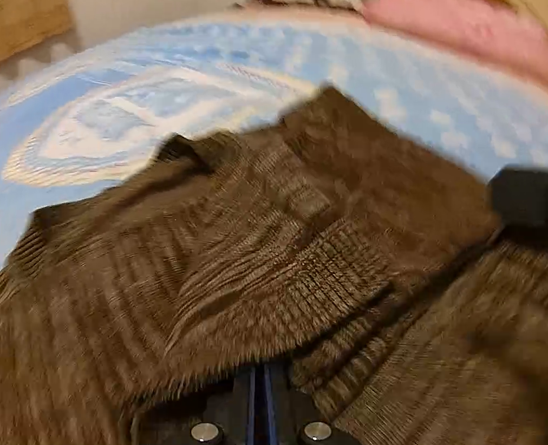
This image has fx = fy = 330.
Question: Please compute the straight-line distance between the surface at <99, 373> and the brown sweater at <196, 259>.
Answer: I get 2.8 inches.

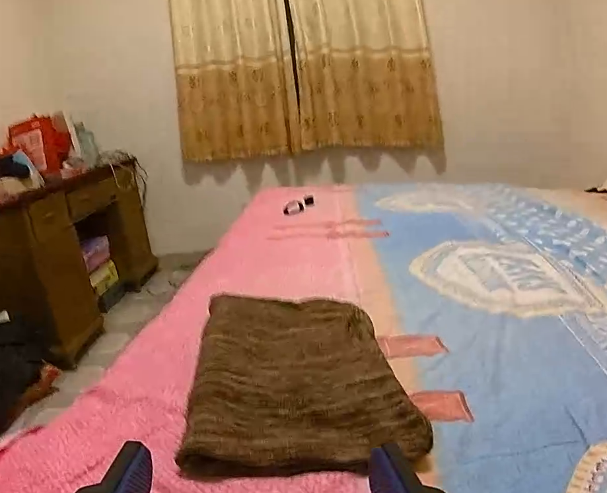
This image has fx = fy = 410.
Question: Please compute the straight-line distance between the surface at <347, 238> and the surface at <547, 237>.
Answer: I get 19.2 inches.

